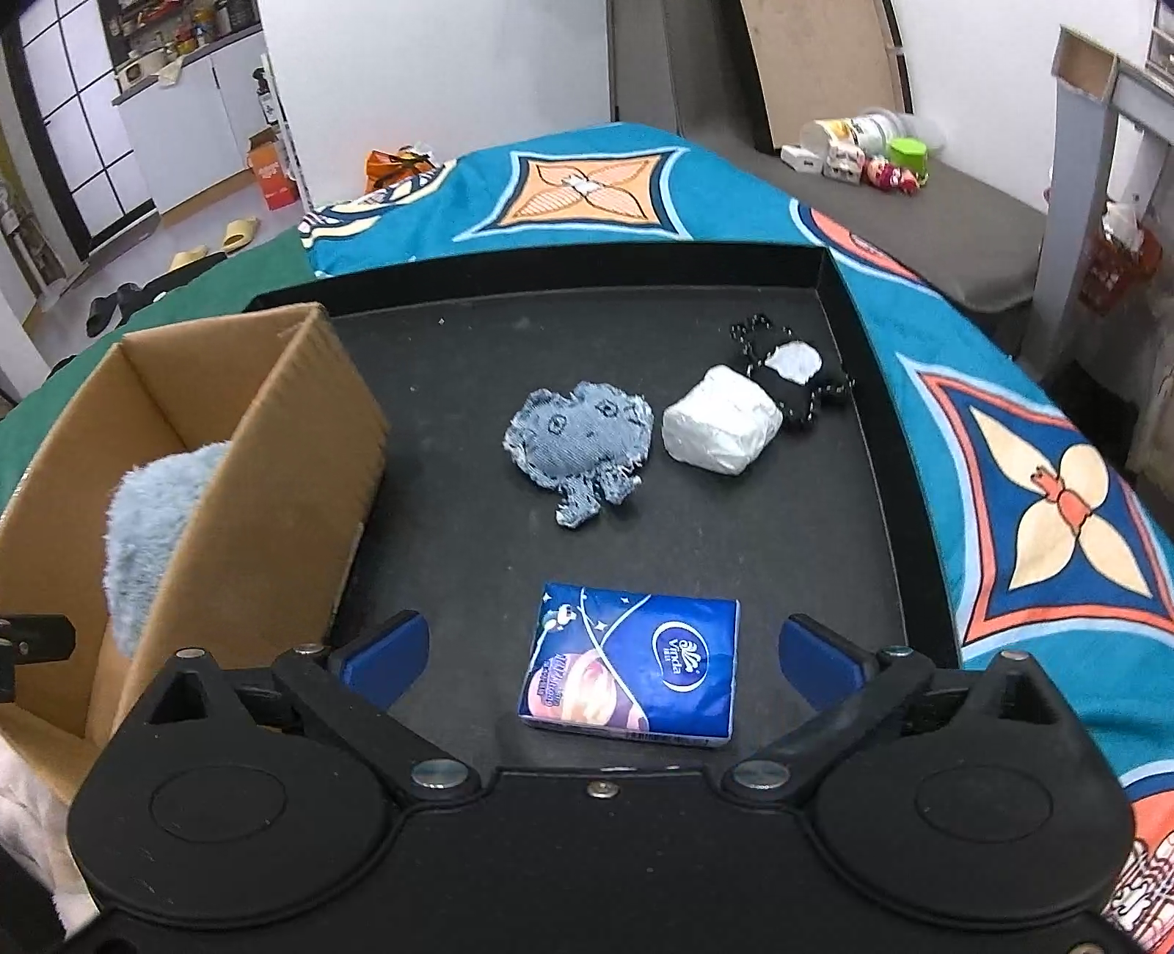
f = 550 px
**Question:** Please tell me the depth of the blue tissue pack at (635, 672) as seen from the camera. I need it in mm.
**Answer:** 170 mm.

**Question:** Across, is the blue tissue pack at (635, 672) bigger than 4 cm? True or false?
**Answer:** True.

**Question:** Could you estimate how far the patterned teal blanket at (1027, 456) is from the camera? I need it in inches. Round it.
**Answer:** 9 in.

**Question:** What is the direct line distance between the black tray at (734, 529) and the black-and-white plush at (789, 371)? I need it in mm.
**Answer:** 85 mm.

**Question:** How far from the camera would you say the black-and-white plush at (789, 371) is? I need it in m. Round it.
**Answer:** 0.25 m.

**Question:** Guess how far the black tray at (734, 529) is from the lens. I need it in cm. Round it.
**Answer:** 22 cm.

